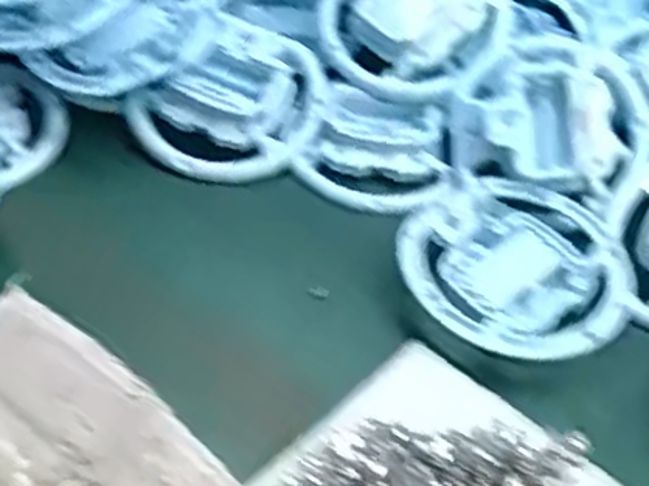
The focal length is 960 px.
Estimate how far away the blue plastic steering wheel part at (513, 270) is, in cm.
45.2
